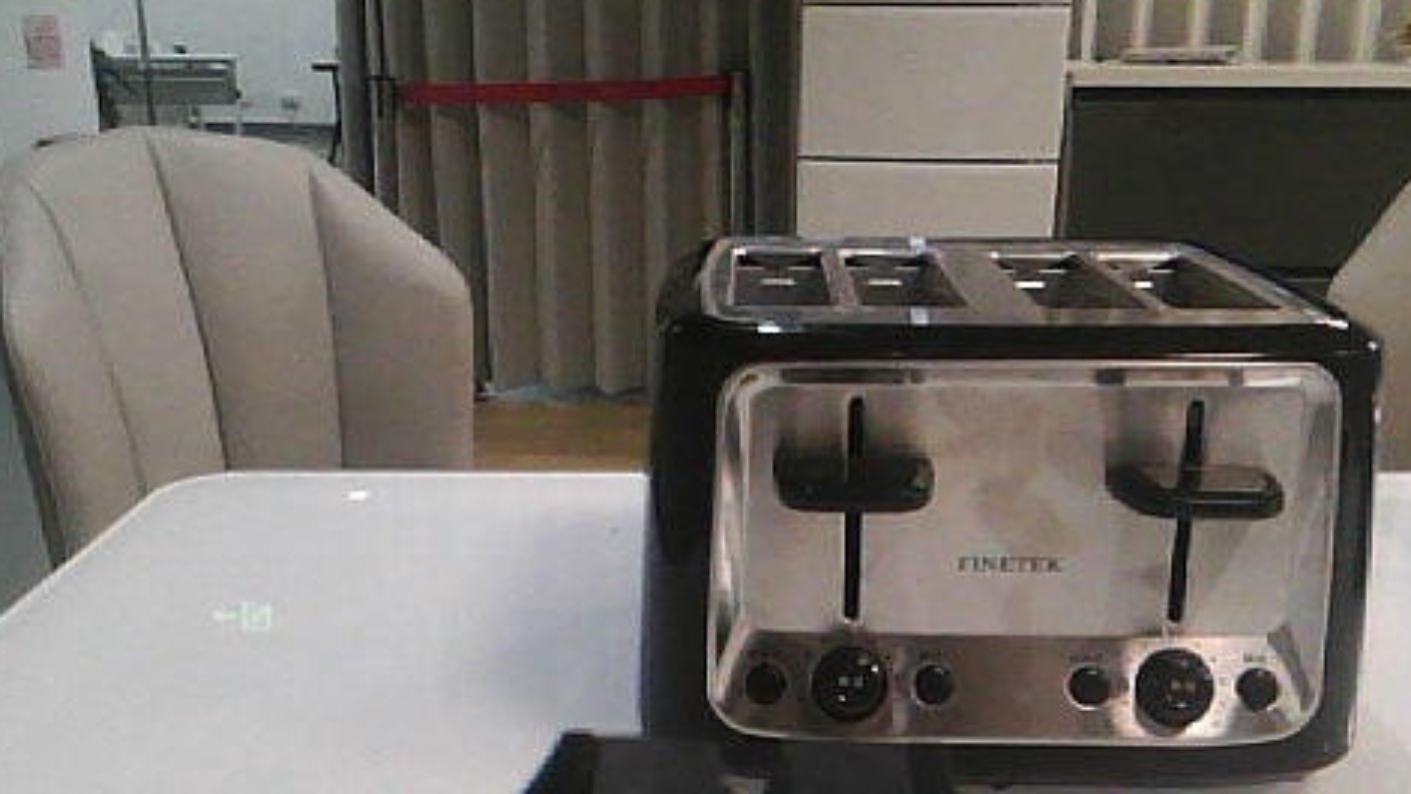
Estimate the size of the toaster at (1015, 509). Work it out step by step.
Physical size ≈ 24.6 cm
Opposite edges: (650, 498), (1366, 521)
Size in pixels = sqrt((1366 - 650)^2 + (521 - 498)^2) = 716 px
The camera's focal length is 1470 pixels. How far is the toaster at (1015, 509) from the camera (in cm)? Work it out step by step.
Distance from the camera = focal length * physical size / size in pixels = 1470 * 24.6 / 716 = 50.5 cm
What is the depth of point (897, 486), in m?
0.491
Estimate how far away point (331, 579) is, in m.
0.749
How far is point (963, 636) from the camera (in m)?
0.521
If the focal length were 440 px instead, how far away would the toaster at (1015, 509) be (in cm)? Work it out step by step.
Distance from the camera = focal length * physical size / size in pixels = 440 * 24.6 / 716 = 15.1 cm
